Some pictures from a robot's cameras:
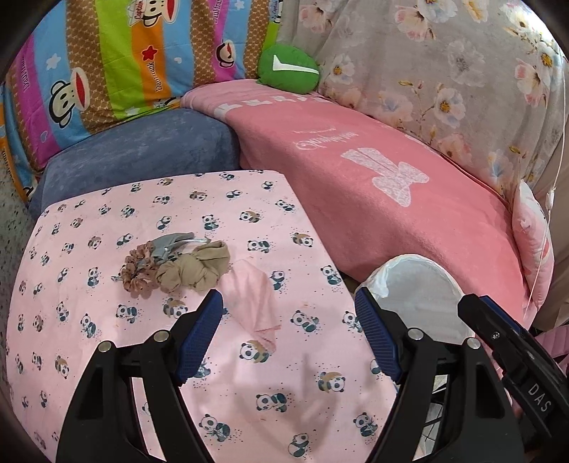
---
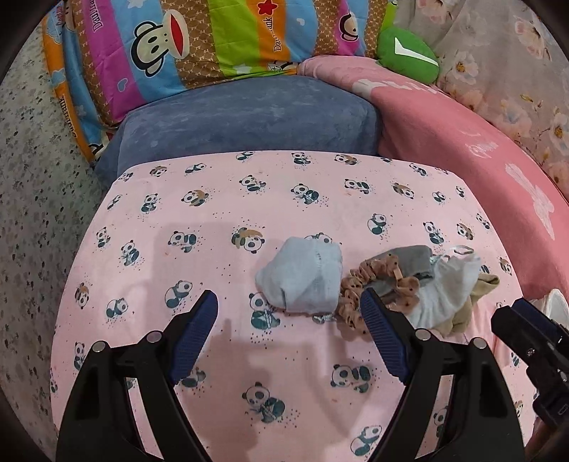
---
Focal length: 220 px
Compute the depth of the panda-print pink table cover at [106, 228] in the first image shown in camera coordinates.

~11.7 inches.

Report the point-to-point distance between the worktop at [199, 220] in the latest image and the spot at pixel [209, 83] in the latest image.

~24.3 inches.

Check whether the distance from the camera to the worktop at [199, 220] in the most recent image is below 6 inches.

No.

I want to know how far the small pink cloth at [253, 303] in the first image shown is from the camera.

~10.7 inches.

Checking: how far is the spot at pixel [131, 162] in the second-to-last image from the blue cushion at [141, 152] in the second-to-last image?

~1.9 inches.

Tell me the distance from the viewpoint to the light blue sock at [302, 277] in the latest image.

~6.2 inches.

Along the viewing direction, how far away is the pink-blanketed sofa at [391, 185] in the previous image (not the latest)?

~18.4 inches.

